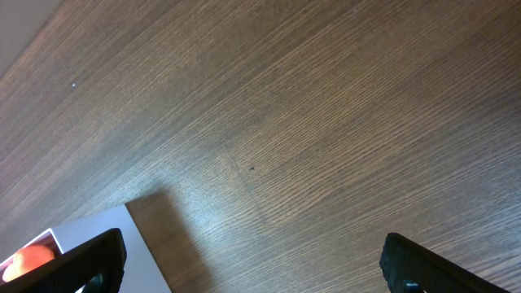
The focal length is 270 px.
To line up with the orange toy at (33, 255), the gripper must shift left.
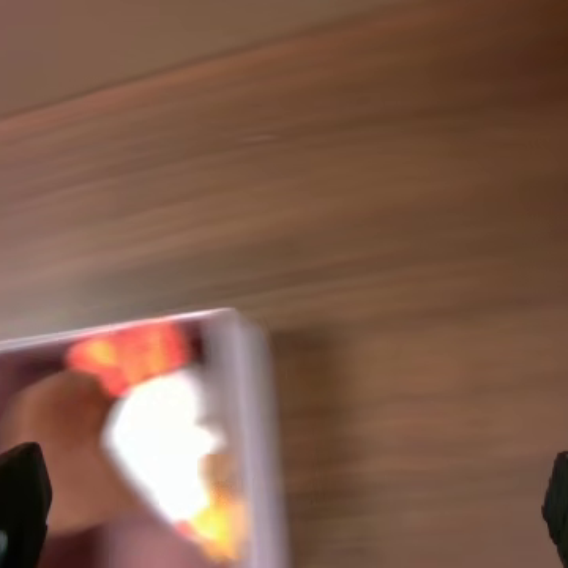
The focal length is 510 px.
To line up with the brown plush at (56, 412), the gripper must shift left.
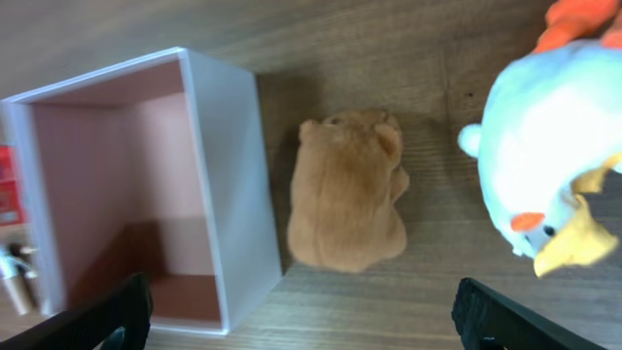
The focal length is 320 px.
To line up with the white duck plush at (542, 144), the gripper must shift right.
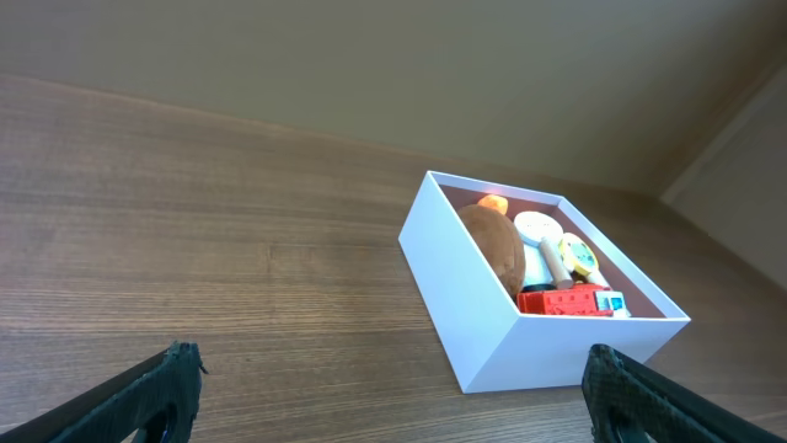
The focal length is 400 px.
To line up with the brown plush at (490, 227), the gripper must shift right.
